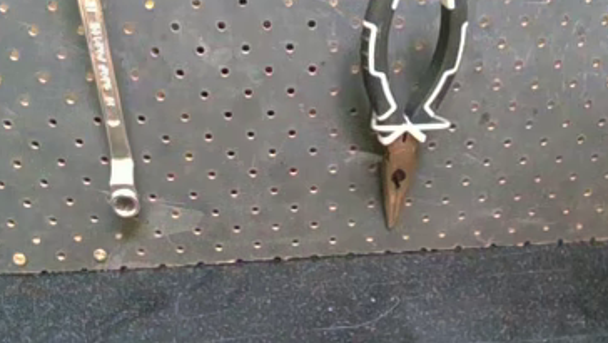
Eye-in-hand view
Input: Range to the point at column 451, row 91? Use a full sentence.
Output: Seen from the camera, the point at column 451, row 91 lies at a depth of 341 millimetres.
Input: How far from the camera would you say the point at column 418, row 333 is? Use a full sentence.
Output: The depth at the point at column 418, row 333 is 310 millimetres.
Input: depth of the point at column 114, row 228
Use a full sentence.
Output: The depth of the point at column 114, row 228 is 356 millimetres.
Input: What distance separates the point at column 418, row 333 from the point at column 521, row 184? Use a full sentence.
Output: The point at column 521, row 184 lies at a distance from the point at column 418, row 333 of about 134 millimetres.
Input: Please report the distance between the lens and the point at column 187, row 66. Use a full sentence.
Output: The depth of the point at column 187, row 66 is 322 millimetres.
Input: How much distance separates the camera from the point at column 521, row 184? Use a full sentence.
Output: From the lens, the point at column 521, row 184 is about 370 millimetres away.
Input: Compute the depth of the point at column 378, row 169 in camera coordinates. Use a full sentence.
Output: The point at column 378, row 169 is at a depth of 357 millimetres.
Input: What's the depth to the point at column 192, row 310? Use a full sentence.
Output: The point at column 192, row 310 is at a depth of 329 millimetres.
